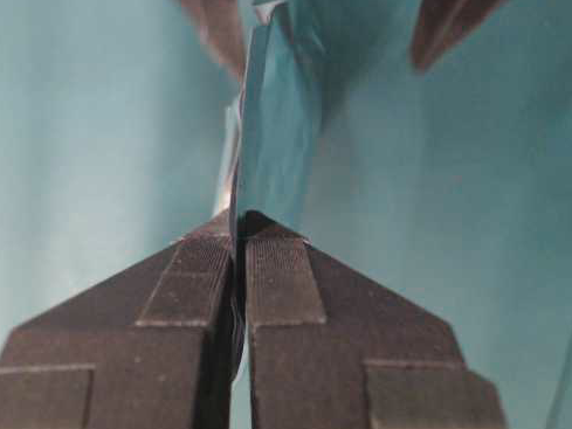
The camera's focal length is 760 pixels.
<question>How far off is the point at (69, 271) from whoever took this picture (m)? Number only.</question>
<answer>0.326</answer>
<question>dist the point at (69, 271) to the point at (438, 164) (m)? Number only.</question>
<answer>0.163</answer>
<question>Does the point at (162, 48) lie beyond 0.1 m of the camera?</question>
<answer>Yes</answer>
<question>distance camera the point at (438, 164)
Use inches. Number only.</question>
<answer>12.4</answer>
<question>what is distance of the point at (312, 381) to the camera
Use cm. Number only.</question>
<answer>8.0</answer>
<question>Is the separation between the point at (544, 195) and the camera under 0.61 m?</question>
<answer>Yes</answer>
